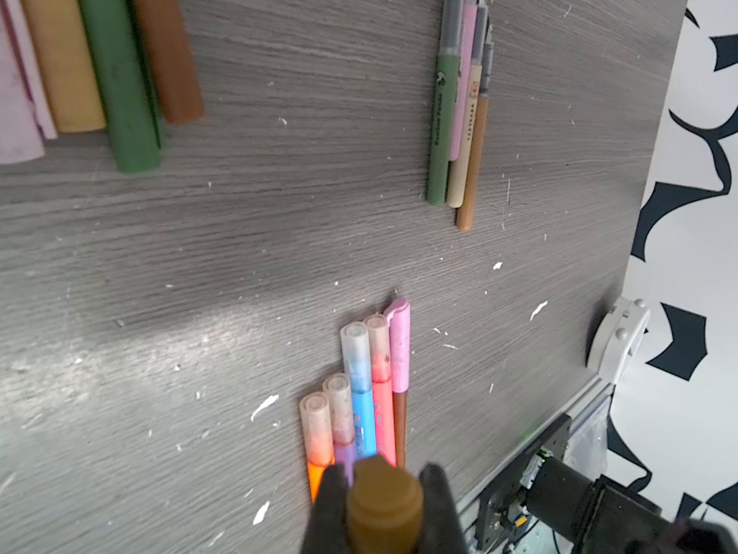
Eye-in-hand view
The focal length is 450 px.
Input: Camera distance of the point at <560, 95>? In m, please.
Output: Around 0.357 metres
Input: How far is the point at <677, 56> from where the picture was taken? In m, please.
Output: Around 0.598 metres
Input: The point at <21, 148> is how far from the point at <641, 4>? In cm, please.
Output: Around 53.0 centimetres
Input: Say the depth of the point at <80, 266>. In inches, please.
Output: Around 6.0 inches
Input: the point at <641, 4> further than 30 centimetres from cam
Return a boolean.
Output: True
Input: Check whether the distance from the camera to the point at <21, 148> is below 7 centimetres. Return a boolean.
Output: False
